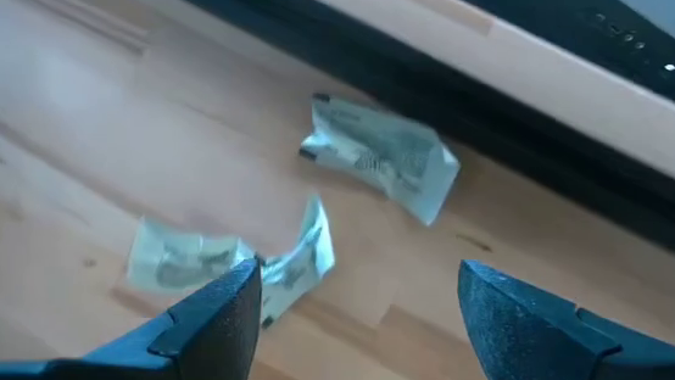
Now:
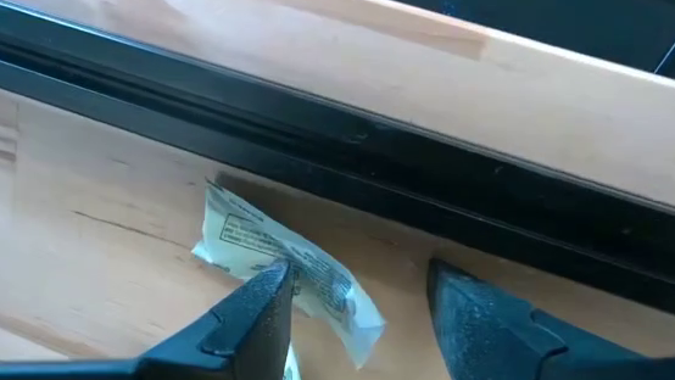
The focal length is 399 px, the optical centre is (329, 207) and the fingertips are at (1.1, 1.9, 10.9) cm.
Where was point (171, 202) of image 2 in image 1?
[282, 112]
